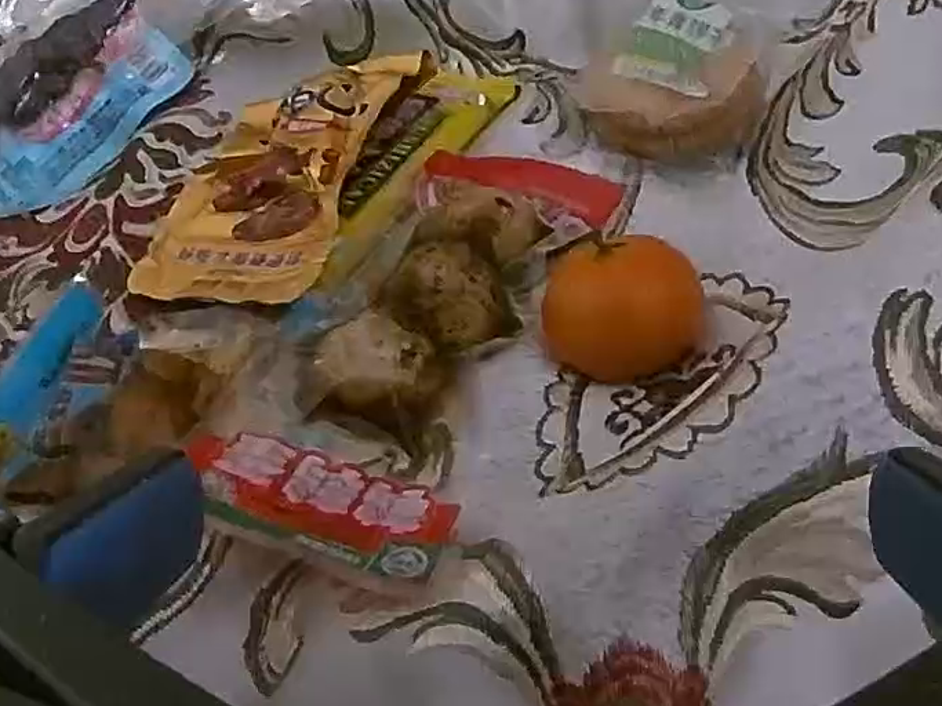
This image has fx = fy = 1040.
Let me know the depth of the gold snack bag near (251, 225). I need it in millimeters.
Close to 276 millimeters.

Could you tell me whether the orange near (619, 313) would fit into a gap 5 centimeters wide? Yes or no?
yes

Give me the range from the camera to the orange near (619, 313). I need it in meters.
Close to 0.228 meters.

